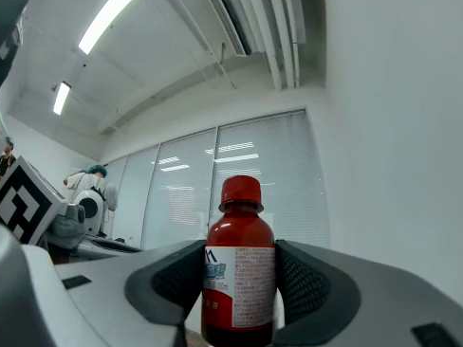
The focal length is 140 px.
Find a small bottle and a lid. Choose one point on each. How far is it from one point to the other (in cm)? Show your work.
Small bottle: at (239, 284), depth ≈ 7.7 cm
Lid: at (239, 188), depth ≈ 10.4 cm
Gap across the image ≈ 6.0 cm
Depth gap = 10.4 - 7.7 = 2.7 cm
Distance = sqrt(gap across the image^2 + depth gap^2) = sqrt(6.0^2 + 2.7^2) = 6.6 cm
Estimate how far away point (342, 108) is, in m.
1.065
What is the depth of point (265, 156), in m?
1.428
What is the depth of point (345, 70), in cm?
83.9
